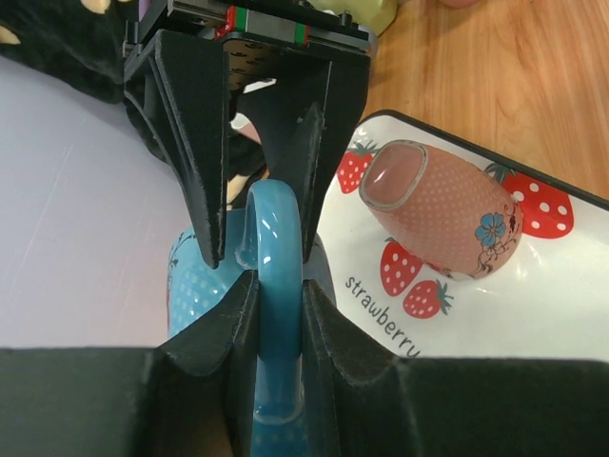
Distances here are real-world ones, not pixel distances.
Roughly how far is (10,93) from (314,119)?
604 mm

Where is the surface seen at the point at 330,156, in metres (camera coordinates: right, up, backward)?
(0.010, 0.028, -0.164)

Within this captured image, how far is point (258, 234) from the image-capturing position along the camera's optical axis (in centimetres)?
13.5

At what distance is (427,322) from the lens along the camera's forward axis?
32.9 centimetres

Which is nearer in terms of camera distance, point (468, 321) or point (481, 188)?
point (481, 188)

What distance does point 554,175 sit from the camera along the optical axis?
304 mm

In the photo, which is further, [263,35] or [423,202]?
[423,202]

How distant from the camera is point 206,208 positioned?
143mm

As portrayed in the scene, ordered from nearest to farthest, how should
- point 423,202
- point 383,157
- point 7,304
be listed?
point 423,202, point 383,157, point 7,304

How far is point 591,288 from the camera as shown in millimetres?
257

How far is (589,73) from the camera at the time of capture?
1.031ft

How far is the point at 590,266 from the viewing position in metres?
0.263

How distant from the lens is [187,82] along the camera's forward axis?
0.134 meters

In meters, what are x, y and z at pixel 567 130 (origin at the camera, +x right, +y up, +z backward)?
(0.193, 0.072, -0.310)

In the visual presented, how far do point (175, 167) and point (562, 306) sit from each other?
249 millimetres

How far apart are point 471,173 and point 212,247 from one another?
0.195 m

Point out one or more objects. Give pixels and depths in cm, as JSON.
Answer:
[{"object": "pink dotted cup", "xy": [445, 205], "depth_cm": 26.1}, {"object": "blue mug", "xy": [274, 214], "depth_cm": 13.5}]

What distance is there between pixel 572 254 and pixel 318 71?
216mm
